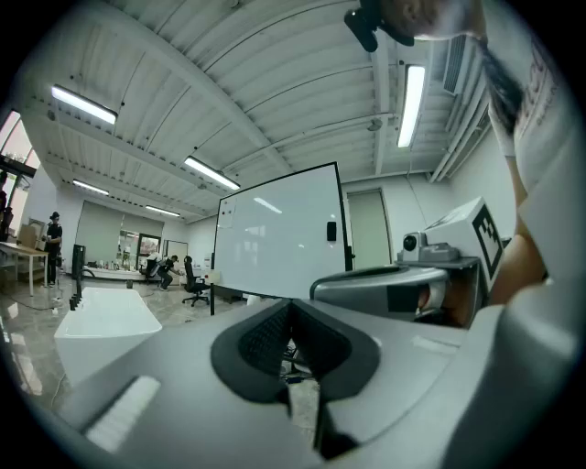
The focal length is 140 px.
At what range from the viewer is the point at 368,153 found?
6.889 ft

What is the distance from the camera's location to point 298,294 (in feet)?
2.599

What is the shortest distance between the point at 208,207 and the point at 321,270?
15.877 feet

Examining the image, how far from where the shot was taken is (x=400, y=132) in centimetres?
125.8

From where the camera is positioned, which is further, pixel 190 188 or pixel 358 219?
pixel 190 188

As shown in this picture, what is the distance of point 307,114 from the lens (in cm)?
149.1

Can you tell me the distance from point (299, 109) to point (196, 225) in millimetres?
5331

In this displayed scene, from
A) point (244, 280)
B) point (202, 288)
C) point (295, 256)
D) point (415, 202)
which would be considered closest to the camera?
point (295, 256)

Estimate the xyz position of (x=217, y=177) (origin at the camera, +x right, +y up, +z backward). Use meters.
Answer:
(-1.344, 1.054, -2.209)

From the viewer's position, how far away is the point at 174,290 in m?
3.564

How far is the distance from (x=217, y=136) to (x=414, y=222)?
3717 mm

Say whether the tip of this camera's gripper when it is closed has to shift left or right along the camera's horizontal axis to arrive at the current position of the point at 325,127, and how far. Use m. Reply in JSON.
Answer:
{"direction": "right", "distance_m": 0.409}

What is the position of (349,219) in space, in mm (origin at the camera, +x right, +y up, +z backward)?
(1216, 347, -2809)

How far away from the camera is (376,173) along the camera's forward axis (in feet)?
7.608

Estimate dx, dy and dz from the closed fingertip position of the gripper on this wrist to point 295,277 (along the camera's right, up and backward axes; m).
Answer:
(0.011, -0.201, -0.715)

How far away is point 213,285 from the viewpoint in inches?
46.14

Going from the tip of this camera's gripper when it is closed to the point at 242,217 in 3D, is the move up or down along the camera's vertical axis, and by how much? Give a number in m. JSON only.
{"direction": "up", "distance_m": 0.206}

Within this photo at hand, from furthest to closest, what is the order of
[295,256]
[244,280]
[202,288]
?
[202,288] > [244,280] > [295,256]

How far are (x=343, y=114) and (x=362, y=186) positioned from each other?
1.571 m

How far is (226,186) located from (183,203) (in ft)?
7.049

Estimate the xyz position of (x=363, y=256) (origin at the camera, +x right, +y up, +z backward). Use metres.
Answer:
(1.428, -0.407, -2.559)

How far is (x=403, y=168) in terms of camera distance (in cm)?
219.1

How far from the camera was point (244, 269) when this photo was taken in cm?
101.7

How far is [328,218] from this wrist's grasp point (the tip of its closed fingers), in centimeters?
73.5

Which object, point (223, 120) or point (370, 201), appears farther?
point (370, 201)

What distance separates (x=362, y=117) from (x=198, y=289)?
4.330 metres

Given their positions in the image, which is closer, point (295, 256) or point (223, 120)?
point (295, 256)
